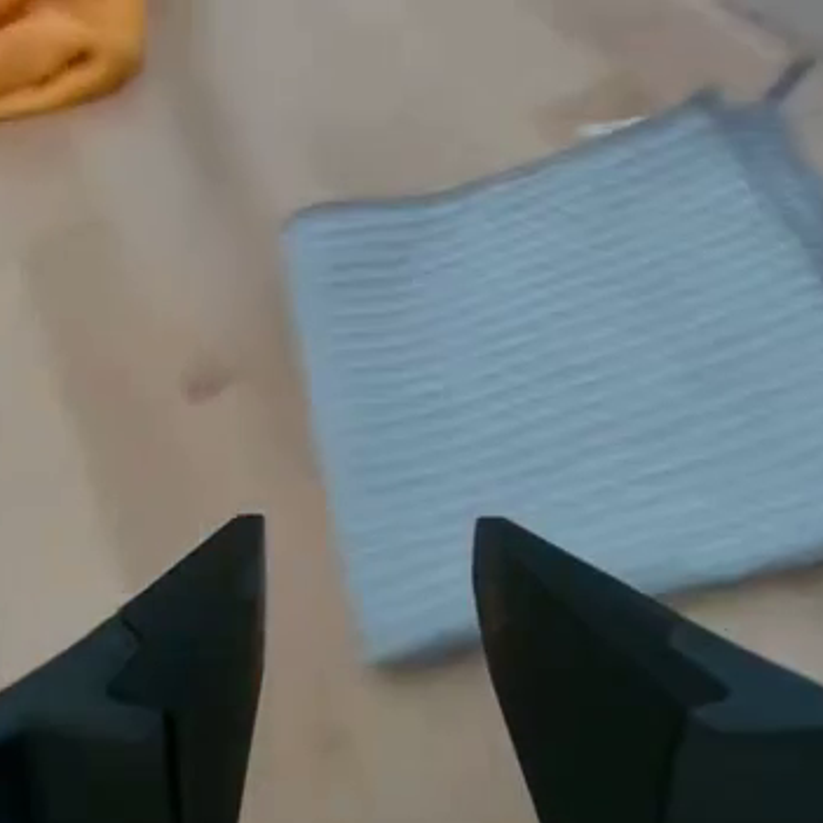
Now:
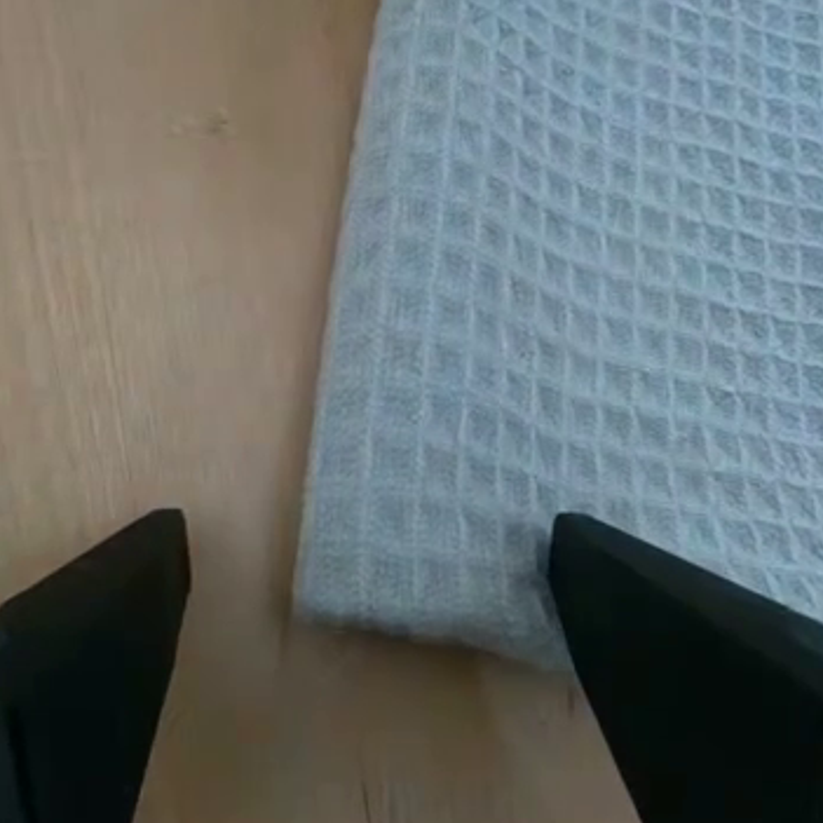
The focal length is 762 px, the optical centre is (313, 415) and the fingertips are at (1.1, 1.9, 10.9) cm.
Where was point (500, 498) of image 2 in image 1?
[442, 535]
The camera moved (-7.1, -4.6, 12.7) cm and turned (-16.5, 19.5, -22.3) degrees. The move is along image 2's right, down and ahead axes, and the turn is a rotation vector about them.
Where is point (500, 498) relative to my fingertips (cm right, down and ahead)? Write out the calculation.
Match in image 1: (442, 535)
Lens distortion: small
Without the rotation = (442, 535) rotated by (16.5, -19.5, 22.3) degrees = (172, 307)
Disparity in x = 172 − 500 = -328 px
Pixels from centre = 172 − 313 = -141 px
Depth = (focal length × move right − pixels from centre × move ahead) / disparity = (762 × (-7.1) − (-141) × 12.7) / (-328) = (-5410.2 − (-1790.7)) / (-328) = -3619.5 / (-328) = 11.0 cm
Right of the camera = (x − centre x) × depth / focal length = (500 − 313) × 11.0 / 762 = 2.7 cm
Down from the camera = (y − centre y) × depth / focal length = (498 − 415) × 11.0 / 762 = 1.2 cm
From the fingertips = (right, down, depth) − fingertips = (2.7, 1.2, 11.0) − (1.1, 1.9, 10.9) = (1.6, -0.7, 0.1) cm
Would the fingertips close on that exact spot? yes
